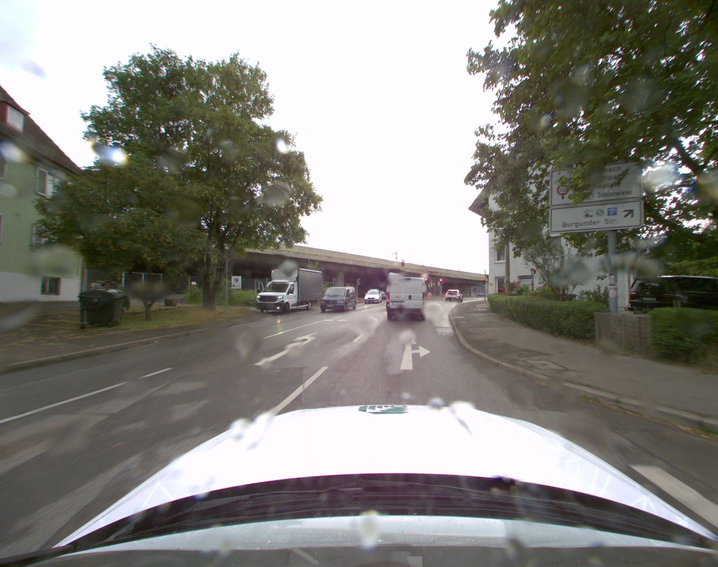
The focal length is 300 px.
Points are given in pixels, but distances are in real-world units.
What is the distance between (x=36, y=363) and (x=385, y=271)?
52.9 metres

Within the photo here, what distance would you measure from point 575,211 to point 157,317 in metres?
17.2

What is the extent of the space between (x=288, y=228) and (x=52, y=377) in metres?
14.5

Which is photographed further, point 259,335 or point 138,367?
point 259,335

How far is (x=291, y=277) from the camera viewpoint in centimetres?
2231

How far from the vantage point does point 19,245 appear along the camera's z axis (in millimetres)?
15455

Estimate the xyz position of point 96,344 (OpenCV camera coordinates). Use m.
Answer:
(-7.57, 1.75, 9.14)

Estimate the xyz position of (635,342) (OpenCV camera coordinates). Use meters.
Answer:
(6.39, 1.35, 6.45)

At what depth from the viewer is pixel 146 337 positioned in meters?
10.4

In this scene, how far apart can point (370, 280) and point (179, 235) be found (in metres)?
65.5

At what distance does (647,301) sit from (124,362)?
18.4 metres

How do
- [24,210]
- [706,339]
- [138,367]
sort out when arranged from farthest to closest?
[24,210] > [138,367] > [706,339]

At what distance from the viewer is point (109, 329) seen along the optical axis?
38.1 ft

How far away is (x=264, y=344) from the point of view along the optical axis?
30.4 feet

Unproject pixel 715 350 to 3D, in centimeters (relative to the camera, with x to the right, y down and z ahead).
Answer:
(658, 122, 504)

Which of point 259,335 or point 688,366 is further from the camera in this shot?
point 259,335

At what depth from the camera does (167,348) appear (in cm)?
900

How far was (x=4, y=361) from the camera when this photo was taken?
6.94 meters

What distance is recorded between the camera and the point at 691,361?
205 inches

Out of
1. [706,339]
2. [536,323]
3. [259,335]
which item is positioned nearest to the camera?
[706,339]

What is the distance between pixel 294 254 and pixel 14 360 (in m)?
36.7

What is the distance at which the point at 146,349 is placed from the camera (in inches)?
353

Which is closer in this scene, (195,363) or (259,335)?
(195,363)
